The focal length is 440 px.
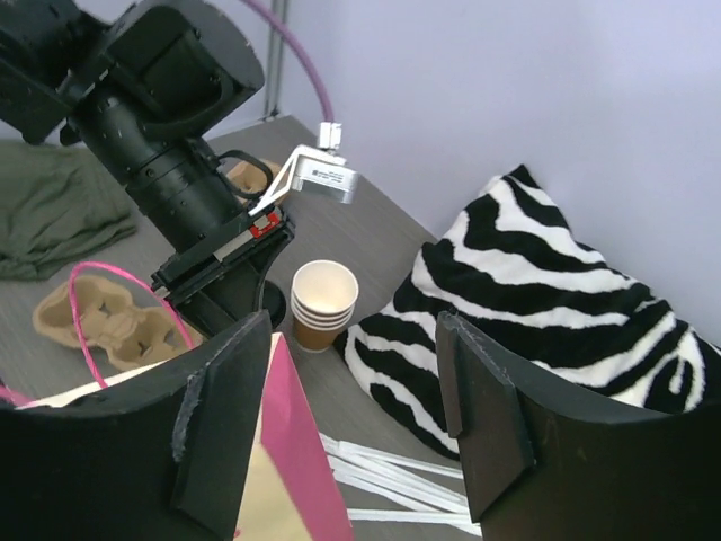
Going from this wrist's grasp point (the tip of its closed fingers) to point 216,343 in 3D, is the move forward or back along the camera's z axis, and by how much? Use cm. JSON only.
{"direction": "back", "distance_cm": 3.8}

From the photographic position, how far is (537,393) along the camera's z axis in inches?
3.13

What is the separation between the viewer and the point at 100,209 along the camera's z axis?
0.697m

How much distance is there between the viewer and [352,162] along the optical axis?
0.968 m

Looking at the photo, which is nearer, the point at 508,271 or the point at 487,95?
the point at 508,271

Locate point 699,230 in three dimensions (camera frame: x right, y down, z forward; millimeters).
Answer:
(431, -51, 559)

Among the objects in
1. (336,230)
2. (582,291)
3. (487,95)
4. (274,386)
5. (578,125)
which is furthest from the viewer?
(336,230)

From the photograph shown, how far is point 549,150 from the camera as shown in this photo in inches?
25.64

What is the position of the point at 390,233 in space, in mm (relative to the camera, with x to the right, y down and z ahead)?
(55, -71, 864)

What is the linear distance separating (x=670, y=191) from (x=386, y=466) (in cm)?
51.4

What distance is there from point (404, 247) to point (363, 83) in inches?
12.84

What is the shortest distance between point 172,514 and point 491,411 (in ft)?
0.216

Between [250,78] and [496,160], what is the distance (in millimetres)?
550

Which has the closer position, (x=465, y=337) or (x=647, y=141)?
(x=465, y=337)

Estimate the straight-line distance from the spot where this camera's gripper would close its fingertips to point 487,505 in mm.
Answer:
69

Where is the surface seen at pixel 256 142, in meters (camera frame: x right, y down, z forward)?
(-0.227, -0.273, 0.944)

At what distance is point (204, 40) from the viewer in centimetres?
23.0

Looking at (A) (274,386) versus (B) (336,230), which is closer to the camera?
(A) (274,386)

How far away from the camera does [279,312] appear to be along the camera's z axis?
0.589 metres

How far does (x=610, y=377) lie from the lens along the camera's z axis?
0.510 meters

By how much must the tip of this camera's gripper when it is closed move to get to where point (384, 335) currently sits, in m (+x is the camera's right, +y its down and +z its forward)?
(0.036, 0.078, 0.499)

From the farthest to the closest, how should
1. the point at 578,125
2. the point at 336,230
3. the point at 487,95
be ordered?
the point at 336,230 > the point at 487,95 > the point at 578,125

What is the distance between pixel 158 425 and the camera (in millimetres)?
70

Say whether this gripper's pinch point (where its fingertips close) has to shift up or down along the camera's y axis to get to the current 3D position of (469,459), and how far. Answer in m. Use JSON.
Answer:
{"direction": "down", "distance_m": 0.031}

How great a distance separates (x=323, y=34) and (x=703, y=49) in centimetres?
63.0

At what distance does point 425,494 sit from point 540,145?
0.520 metres

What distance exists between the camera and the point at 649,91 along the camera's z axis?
0.532 metres
